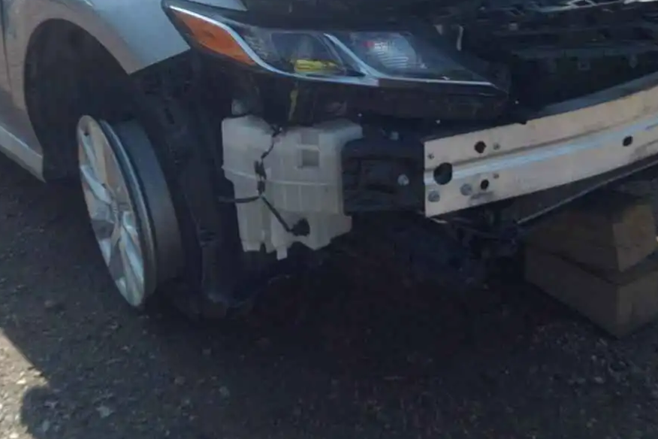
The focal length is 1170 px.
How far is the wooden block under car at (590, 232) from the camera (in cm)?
326.6
